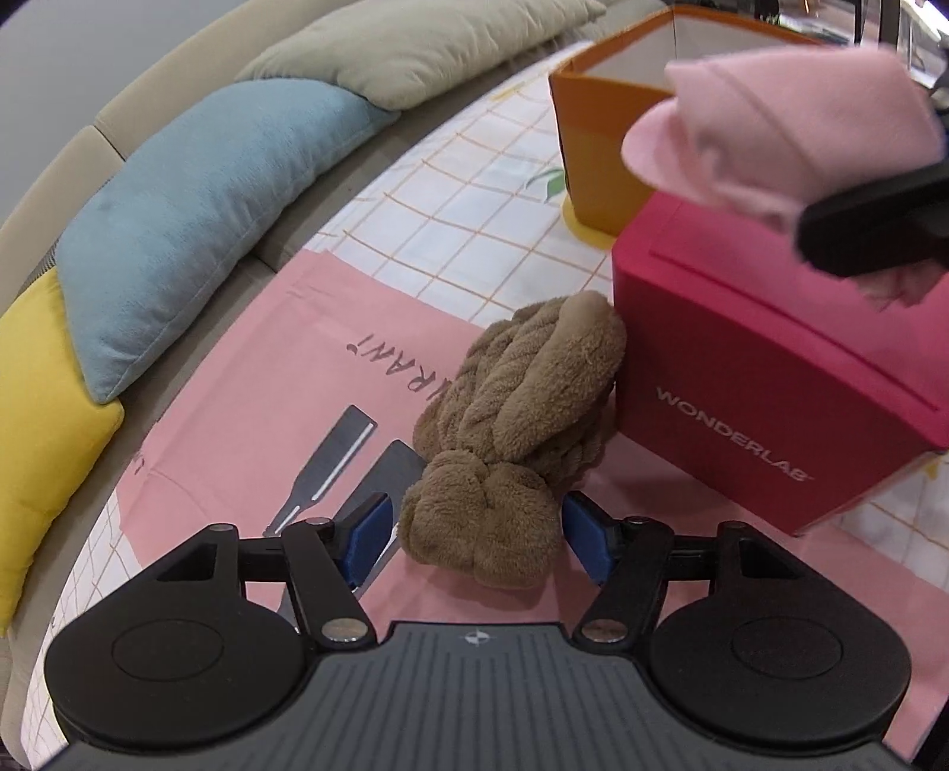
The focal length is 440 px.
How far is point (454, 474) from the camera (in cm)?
15.4
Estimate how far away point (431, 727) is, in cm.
4.2
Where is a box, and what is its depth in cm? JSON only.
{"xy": [763, 376], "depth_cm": 10.6}
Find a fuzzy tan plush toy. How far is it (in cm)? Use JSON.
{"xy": [515, 426], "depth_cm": 14.7}
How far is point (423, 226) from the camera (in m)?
0.336
